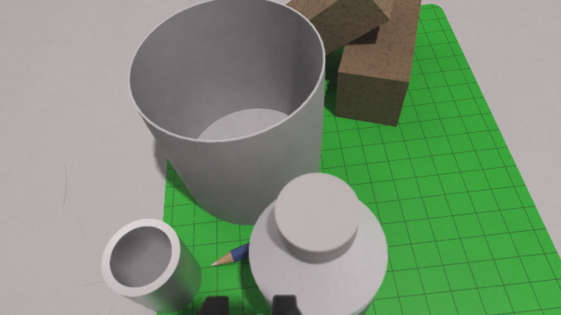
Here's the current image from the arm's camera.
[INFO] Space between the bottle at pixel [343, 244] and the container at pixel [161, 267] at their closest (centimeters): 4.4
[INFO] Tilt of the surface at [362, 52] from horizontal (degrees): 0
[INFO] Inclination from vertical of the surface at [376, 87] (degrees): 0
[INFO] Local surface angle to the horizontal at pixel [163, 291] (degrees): 90
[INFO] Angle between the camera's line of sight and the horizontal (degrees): 58
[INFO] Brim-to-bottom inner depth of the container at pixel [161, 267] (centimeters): 4.9
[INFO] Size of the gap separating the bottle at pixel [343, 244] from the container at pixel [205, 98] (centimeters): 2.6
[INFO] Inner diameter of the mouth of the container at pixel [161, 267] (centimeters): 3.4
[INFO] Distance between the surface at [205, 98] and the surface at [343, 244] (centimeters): 20.0
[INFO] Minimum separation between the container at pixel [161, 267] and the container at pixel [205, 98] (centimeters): 2.8
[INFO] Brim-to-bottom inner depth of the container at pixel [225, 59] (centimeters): 10.5
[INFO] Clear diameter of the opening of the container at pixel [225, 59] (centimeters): 10.4
